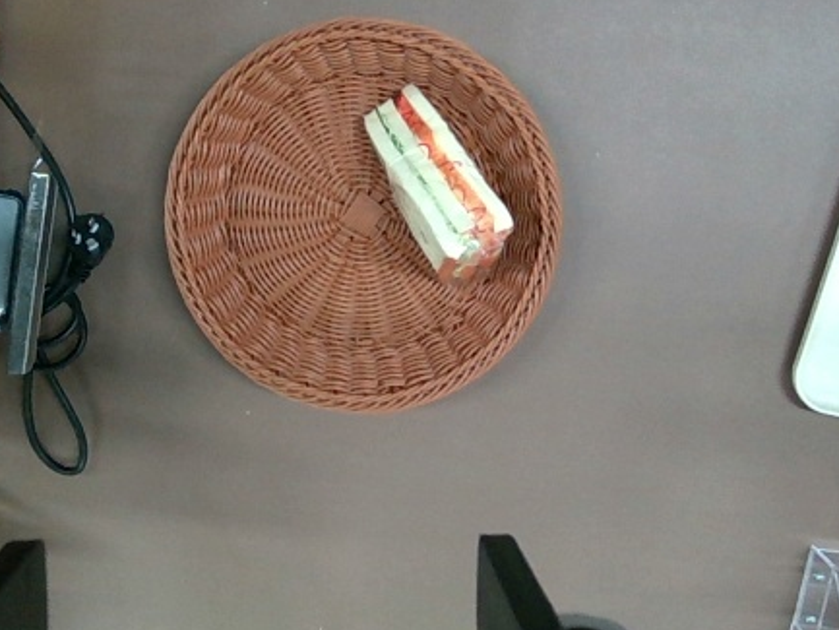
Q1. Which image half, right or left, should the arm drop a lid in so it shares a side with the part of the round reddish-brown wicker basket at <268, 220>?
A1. left

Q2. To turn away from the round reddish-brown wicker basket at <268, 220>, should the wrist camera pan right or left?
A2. right

